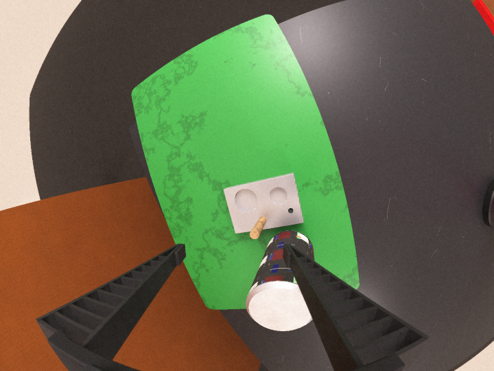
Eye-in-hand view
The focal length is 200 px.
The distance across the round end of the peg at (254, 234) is 0.4 inches.
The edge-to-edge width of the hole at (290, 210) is 0.3 inches.
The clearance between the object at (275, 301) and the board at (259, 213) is 0.4 inches.
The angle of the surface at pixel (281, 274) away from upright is 0°.
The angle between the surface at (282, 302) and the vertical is 90°.
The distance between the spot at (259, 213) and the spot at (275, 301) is 4.8 inches.
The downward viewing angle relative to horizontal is 72°.
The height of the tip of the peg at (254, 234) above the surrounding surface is 1.9 inches.
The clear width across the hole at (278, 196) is 0.9 inches.
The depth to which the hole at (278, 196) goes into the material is 0.2 inches.
